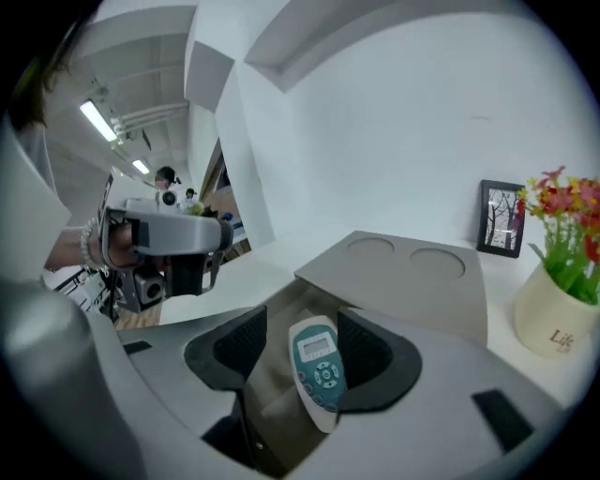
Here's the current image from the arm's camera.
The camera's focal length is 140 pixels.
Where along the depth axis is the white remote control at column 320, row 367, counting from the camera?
10.4 cm, roughly.
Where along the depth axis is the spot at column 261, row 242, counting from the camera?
69.9 cm, roughly.
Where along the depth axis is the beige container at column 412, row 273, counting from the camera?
15.7 cm, roughly.
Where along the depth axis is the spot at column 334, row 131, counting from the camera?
39.3 cm, roughly.
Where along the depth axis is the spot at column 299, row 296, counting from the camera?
22.6 cm, roughly.
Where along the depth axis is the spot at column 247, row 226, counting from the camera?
78.8 cm, roughly.
